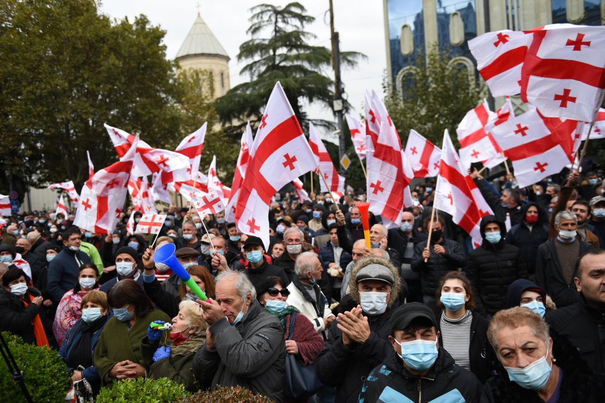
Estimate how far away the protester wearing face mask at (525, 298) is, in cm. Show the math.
Opposite edges: (507, 298), (546, 298)
Real span ≈ 29.3 cm
Apparent span = 546 − 507 = 39 px
Focal length ≈ 590 px
Distance from the camera = focal length × real span / apparent span = 590 × 29.3 / 39 = 443.3 cm
